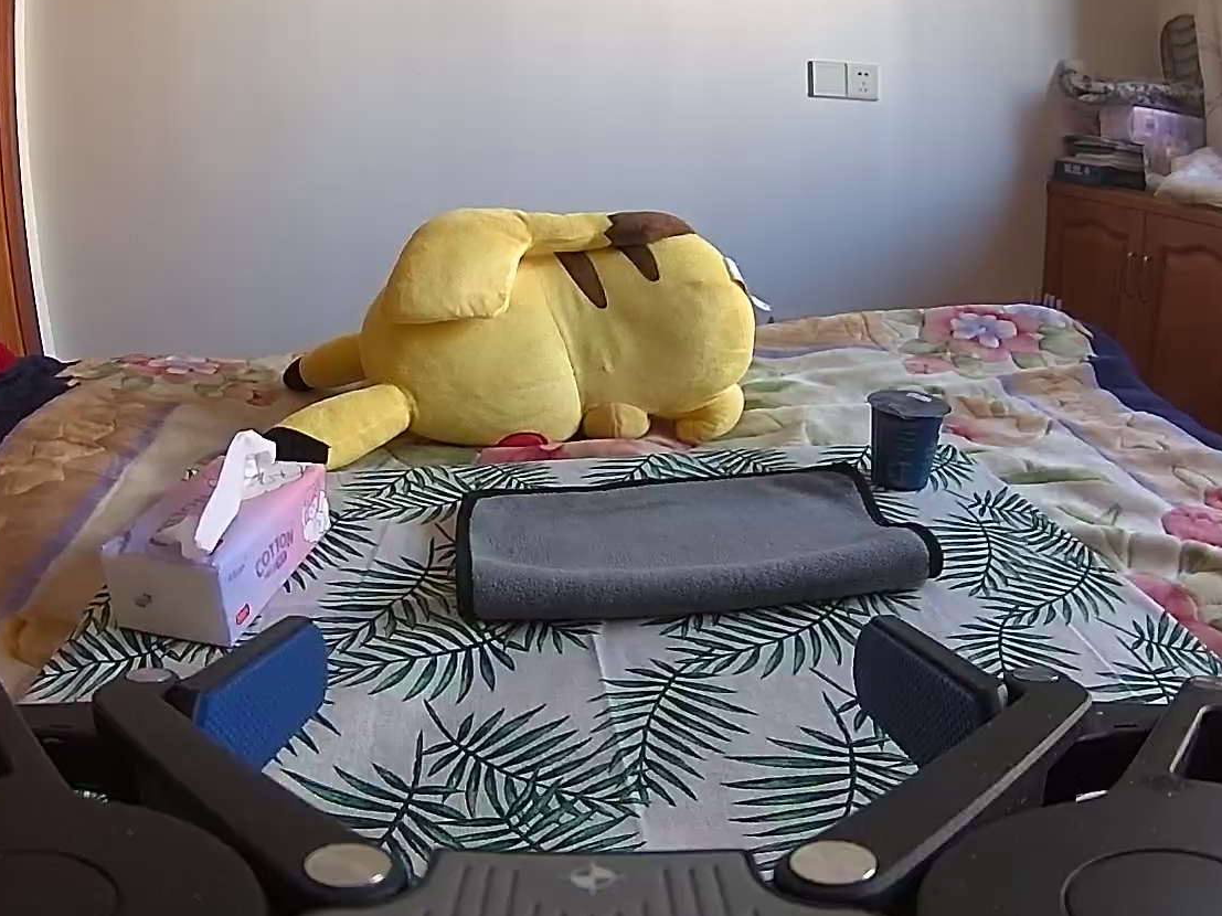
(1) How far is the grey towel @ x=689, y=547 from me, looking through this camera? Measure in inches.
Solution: 20 in
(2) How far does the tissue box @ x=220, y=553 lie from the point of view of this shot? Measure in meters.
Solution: 0.41 m
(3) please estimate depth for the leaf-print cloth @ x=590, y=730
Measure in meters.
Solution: 0.36 m
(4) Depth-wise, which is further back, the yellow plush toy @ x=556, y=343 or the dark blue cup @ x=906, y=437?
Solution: the yellow plush toy
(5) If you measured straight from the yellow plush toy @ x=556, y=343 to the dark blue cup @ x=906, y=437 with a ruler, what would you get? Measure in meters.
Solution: 0.32 m
